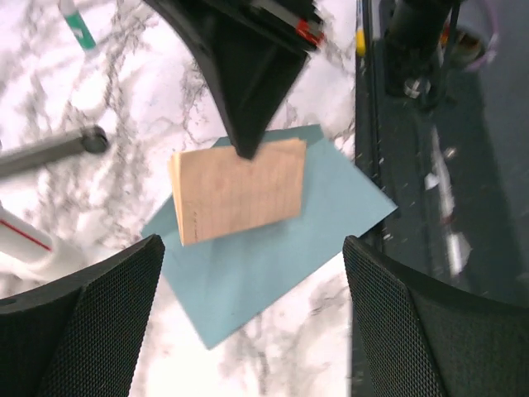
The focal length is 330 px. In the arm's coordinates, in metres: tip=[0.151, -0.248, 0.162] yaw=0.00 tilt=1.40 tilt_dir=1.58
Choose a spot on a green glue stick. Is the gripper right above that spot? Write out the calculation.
Green glue stick: at (83, 35)
Going straight down, the gripper lands at: (269, 311)
Gap right in the picture ≈ -0.239 m
Gap up in the picture ≈ 0.340 m
Picture right, in the arm's axes = (cos(yaw), sin(yaw)) = (cos(0.00), sin(0.00)) = (1.000, 0.000)
Picture up, in the arm's axes = (-sin(yaw), cos(yaw)) = (0.000, 1.000)
Move = gap right × picture right + gap up × picture up = -0.239 × (1.000, 0.000) + 0.340 × (0.000, 1.000) = (-0.239, 0.340) m
New position = tip + move = (0.151, -0.248) + (-0.239, 0.340) = (-0.088, 0.092) m
Distance to move = √((-0.239)² + 0.340²) = 0.416 m
Lined up (within 0.02 m)? 0.416 ≥ 0.02, so no
